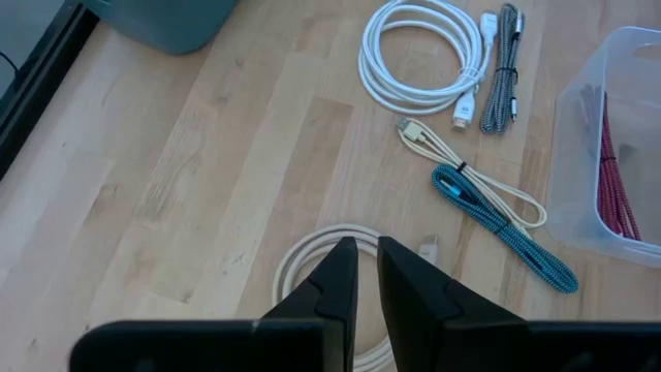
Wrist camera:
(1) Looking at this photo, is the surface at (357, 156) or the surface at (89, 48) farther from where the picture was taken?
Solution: the surface at (89, 48)
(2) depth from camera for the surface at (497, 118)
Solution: ~35.0cm
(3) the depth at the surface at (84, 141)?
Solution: ~37.5cm
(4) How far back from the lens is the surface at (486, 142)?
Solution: ~35.5cm
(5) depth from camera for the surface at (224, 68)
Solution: ~39.5cm
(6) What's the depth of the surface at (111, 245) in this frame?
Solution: ~34.1cm
